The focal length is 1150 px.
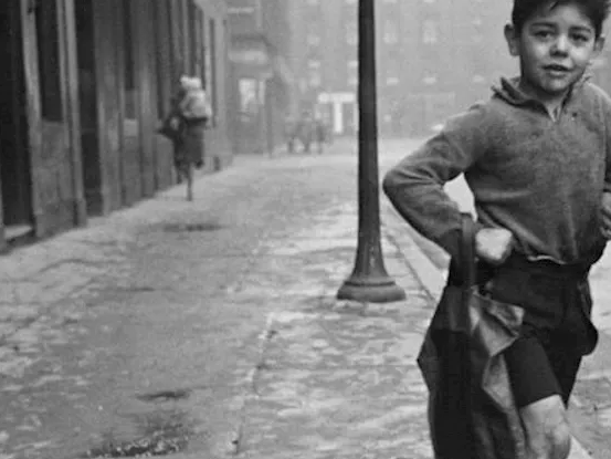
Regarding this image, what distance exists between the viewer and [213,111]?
2713cm

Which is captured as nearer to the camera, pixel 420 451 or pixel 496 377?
pixel 496 377

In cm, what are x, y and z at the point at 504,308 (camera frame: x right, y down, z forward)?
(45, 18, 257)

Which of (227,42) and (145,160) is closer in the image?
(145,160)

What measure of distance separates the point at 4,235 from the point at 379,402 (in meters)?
6.41

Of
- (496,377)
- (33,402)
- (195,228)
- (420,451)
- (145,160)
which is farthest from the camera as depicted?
(145,160)

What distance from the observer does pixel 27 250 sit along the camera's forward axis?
1061 cm

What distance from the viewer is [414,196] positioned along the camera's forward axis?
2.62m

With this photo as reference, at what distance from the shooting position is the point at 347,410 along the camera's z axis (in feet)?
15.0

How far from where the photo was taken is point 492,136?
8.67 ft

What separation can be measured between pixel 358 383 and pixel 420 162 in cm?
256

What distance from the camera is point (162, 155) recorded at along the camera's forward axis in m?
20.3

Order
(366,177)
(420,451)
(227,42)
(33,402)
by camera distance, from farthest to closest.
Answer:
(227,42) → (366,177) → (33,402) → (420,451)

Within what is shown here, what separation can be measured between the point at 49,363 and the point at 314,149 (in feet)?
155

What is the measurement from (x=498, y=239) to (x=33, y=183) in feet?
30.7

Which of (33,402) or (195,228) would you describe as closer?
(33,402)

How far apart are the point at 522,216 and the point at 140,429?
2.28m

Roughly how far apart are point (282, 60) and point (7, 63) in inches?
1939

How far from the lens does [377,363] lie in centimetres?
546

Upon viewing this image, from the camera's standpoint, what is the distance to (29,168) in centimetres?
1129

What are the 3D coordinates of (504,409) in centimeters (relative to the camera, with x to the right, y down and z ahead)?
(45, 41, 256)

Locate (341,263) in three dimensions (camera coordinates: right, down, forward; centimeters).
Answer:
(30, 28, 927)

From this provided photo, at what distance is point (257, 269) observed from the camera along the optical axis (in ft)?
29.8
